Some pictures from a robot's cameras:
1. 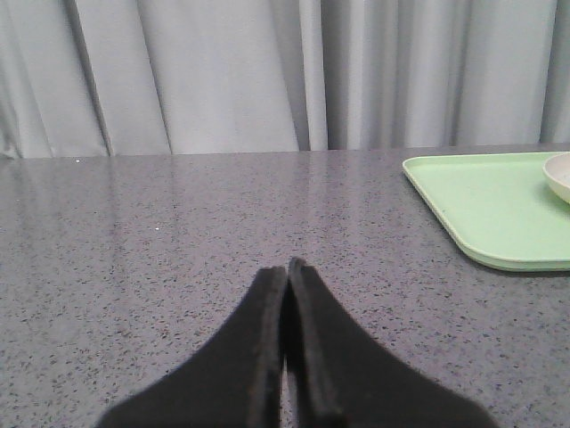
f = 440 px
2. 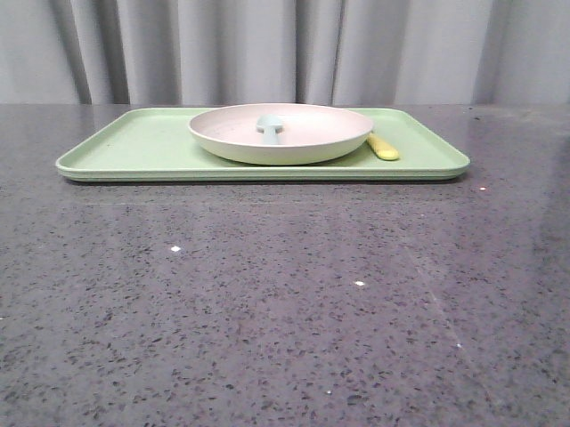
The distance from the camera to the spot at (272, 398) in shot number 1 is 0.071 m.
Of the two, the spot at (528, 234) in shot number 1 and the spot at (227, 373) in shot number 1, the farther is the spot at (528, 234) in shot number 1.
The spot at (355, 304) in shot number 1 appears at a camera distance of 0.279 m.
